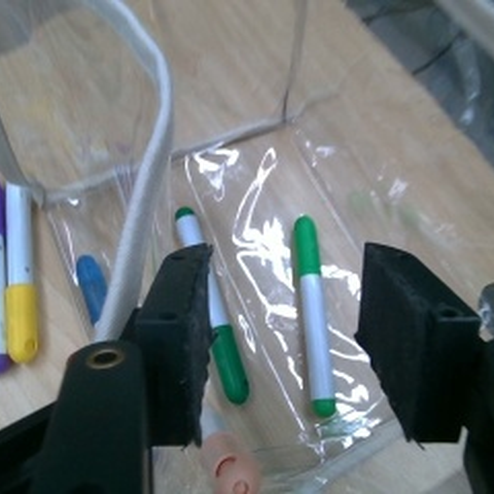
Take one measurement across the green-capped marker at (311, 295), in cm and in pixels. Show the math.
True size ≈ 13.2 cm
Opposite edges: (303, 216), (325, 417)
Size in pixels = √((325 − 303)² + (417 − 216)²) = 202 px
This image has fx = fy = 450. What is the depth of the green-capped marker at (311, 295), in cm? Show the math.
Depth = focal length × true size / size in pixels = 450 × 13.2 / 202 = 29.4 cm
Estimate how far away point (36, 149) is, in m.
0.331
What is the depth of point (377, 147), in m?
0.370
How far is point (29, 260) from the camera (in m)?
0.283
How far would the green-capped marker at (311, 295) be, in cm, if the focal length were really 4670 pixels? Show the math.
Depth = focal length × true size / size in pixels = 4670 × 13.2 / 202 = 305.2 cm
